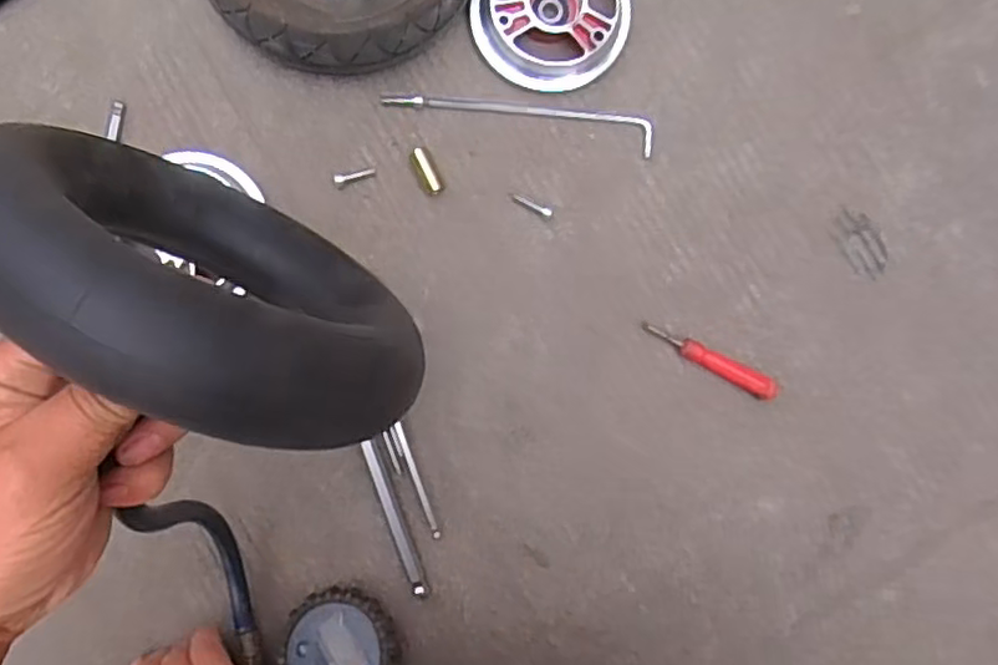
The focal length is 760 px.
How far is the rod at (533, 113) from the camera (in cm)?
50.1
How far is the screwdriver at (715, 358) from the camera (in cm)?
48.7
